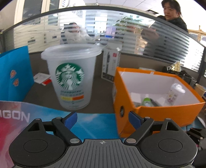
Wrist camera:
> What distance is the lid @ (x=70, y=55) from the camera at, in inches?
7.0 in.
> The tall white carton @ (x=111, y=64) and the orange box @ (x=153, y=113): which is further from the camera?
The tall white carton.
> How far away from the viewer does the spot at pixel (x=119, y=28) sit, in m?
0.368 m.
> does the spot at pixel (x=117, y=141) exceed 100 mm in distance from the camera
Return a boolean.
False
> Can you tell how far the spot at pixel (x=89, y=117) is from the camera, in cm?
25.5 cm.
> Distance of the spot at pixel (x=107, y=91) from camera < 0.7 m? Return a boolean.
True
